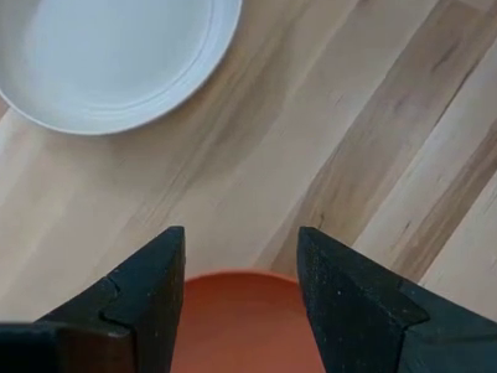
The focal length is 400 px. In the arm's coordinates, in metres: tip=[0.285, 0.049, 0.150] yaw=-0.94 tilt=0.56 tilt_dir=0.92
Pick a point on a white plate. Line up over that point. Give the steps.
White plate: at (105, 22)
Spot straight below the gripper: (270, 248)
Offset right in the image ≈ -0.119 m
Offset up in the image ≈ 0.172 m
Image right, in the arm's axes = (cos(yaw), sin(yaw)) = (cos(-0.94), sin(-0.94)) = (0.590, -0.808)
Image up, in the arm's axes = (-sin(yaw), cos(yaw)) = (0.808, 0.590)
Move = offset right * image right + offset up * image up = -0.119 * (0.590, -0.808) + 0.172 * (0.808, 0.590) = (0.069, 0.198) m
New position = tip + move = (0.285, 0.049) + (0.069, 0.198) = (0.354, 0.247) m
Length of the move = sqrt(0.069^2 + 0.198^2) = 0.210 m
Already lined up (within 0.02 m)? 0.210 >= 0.02, so no
